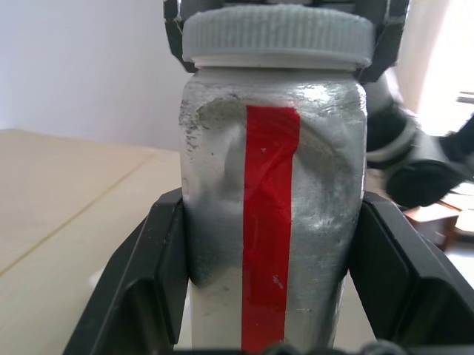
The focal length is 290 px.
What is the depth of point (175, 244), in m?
0.071
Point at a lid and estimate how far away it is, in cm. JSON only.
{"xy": [269, 36], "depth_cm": 5.8}
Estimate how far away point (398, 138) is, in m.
0.259
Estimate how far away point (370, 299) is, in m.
0.072
